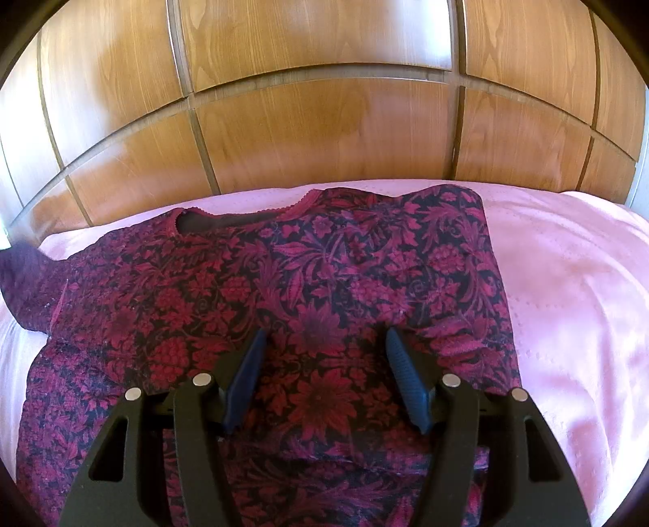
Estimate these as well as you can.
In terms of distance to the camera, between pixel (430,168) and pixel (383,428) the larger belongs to pixel (430,168).
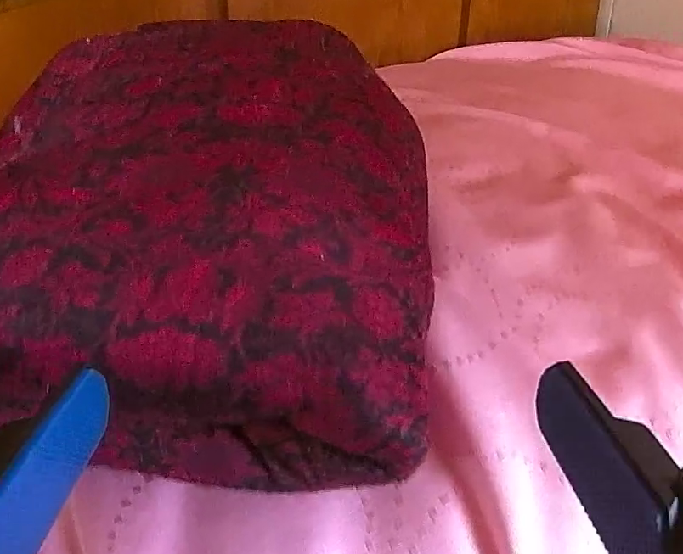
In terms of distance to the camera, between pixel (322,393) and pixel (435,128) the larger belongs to pixel (435,128).
